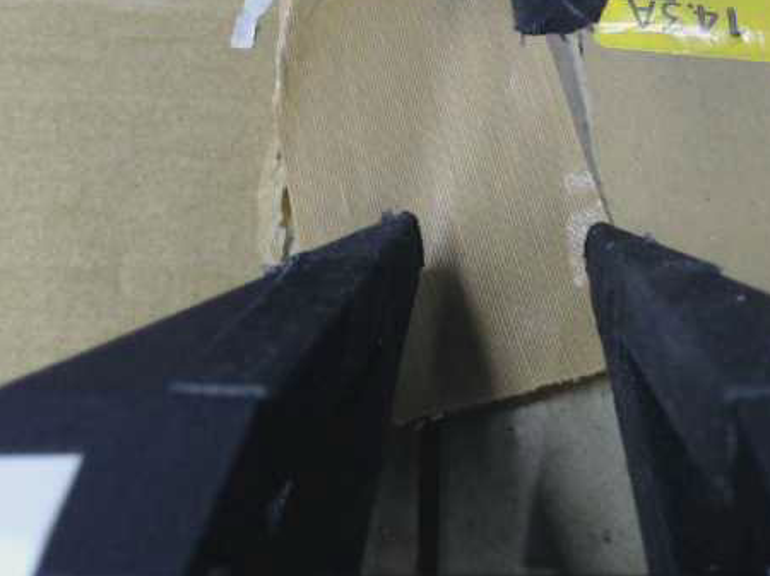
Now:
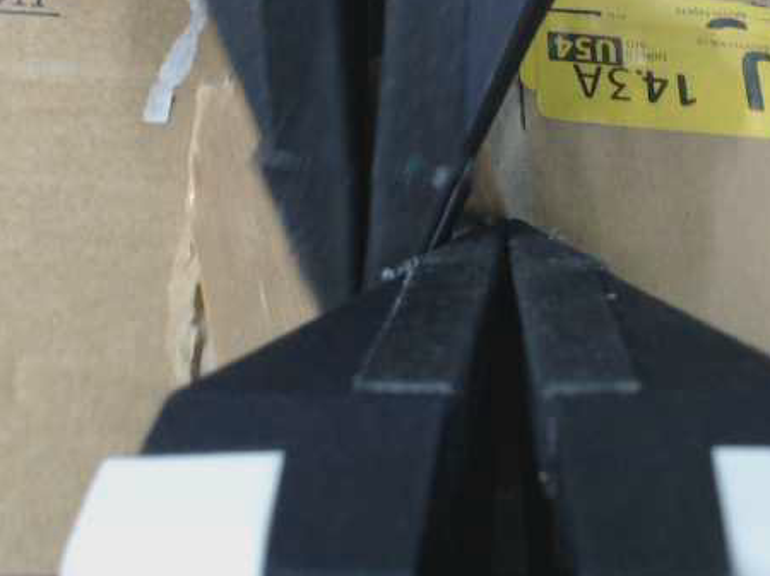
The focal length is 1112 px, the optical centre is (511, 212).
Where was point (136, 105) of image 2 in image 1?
[223, 33]
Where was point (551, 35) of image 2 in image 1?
out of view
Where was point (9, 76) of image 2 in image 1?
[106, 8]
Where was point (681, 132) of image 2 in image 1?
[732, 61]
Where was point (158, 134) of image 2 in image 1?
[244, 59]
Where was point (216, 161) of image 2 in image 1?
[298, 83]
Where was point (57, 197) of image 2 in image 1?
[153, 115]
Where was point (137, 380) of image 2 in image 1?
[231, 275]
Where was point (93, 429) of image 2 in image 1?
hidden
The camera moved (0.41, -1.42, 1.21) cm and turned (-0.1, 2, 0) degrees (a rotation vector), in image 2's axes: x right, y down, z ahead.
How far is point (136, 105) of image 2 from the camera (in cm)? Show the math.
Same point in image 1: (223, 33)
Lens distortion: small
With the camera's turn undone = (223, 33) rotated by (0.1, -2, 0) degrees = (181, 29)
Shift in y = 29 - 105 = -76 px
Pixels from centre = 29 - 212 = -183 px
Depth = (focal length * move down - pixels from centre * move ahead) / shift = (1112 * (-1.42) - (-183) * 1.21) / (-76) = (-1579.04 - (-221.43)) / (-76) = -1357.61 / (-76) = 17.9 cm
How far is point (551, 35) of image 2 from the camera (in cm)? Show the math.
Same point in image 1: out of view, so can't triangulate
Estimated depth ~ 20.1 cm
